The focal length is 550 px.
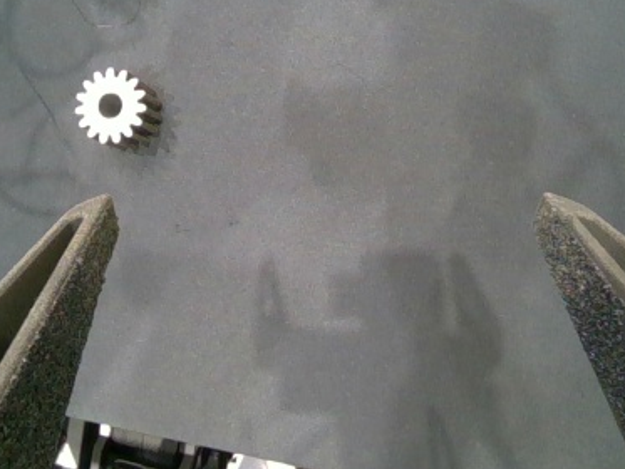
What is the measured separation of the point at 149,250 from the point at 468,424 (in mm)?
200

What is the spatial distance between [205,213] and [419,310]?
13.0cm

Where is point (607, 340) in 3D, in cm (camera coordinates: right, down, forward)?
(5.2, 1.9, 10.0)

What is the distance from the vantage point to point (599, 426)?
0.931 feet

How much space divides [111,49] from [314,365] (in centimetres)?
22.0

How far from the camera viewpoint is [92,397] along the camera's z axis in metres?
0.315

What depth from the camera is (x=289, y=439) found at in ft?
0.989

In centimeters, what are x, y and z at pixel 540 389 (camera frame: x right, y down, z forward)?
(11.7, 8.0, 28.7)

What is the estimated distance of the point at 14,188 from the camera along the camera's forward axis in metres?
0.323

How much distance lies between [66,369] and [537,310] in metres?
0.252

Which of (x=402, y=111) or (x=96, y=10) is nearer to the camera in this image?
(x=402, y=111)

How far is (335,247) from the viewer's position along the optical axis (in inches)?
11.84

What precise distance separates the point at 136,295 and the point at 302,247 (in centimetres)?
10.2

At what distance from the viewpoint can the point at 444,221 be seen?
294 mm

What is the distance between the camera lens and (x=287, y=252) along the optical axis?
0.304 metres

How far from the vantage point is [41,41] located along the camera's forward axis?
323 mm

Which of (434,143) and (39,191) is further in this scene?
(39,191)

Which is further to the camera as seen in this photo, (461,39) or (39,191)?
(39,191)

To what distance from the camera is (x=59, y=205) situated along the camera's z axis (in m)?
0.319

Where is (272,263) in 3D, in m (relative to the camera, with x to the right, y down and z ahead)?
(-0.023, 0.016, 0.304)

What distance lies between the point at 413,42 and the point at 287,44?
6.9cm
